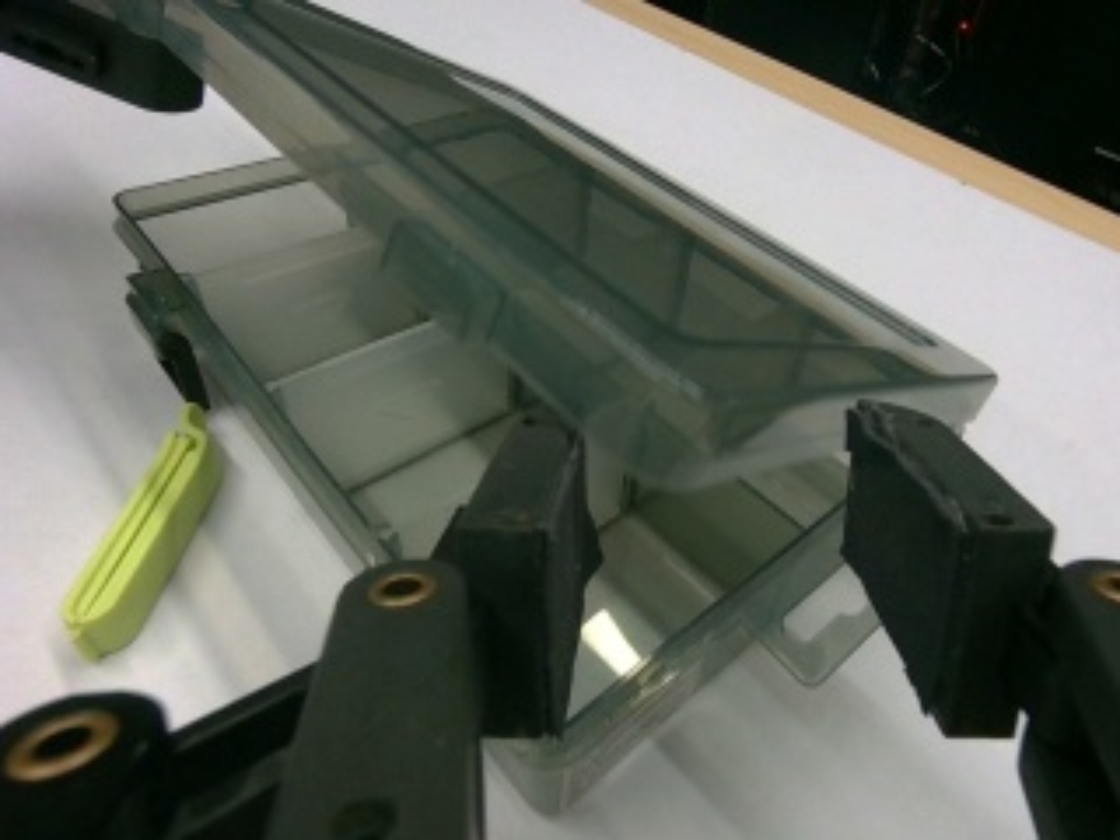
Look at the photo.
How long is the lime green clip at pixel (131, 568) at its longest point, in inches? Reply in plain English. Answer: The length of the lime green clip at pixel (131, 568) is about 2.1 in.
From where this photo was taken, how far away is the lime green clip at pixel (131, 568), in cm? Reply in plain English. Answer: The z-distance from the camera to the lime green clip at pixel (131, 568) is 15.8 cm.
